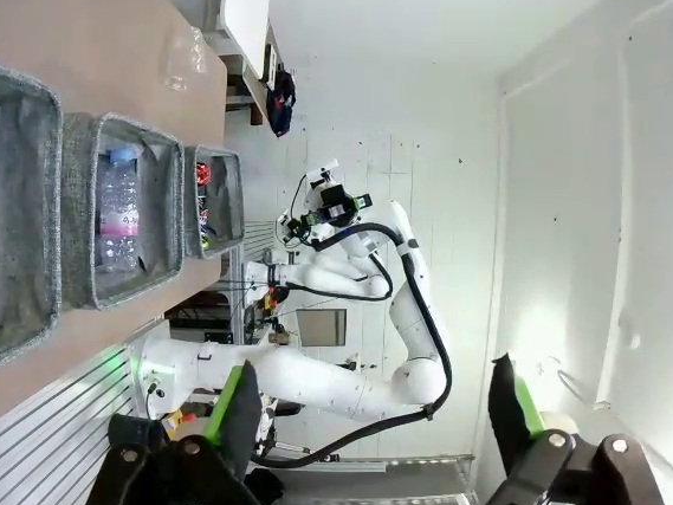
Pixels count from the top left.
shallower of the spot at pixel (499, 122) and the spot at pixel (400, 386):
spot at pixel (400, 386)
distance from camera to the spot at pixel (480, 127) (m):
3.5
range to the spot at pixel (471, 296) (m):
3.7
the spot at pixel (471, 296) ↔ the spot at pixel (460, 377) distance (m):
0.8
camera proximity the spot at pixel (518, 348) vs the spot at pixel (460, 377):
spot at pixel (518, 348)
the spot at pixel (263, 205) range from camera (m):
3.7
